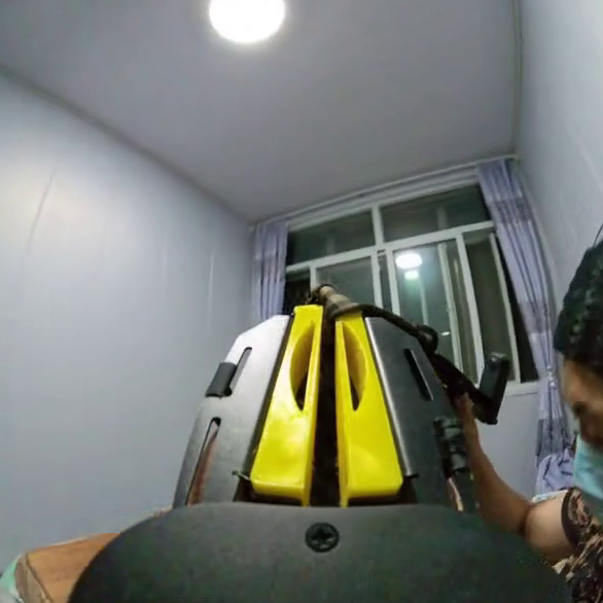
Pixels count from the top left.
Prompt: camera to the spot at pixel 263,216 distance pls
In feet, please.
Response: 13.4 ft

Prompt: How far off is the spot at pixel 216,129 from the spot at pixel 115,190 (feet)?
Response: 3.9 ft

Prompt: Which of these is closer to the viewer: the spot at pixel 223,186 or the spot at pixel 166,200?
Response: the spot at pixel 166,200

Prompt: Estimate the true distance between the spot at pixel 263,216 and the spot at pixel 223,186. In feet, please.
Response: 2.6 ft

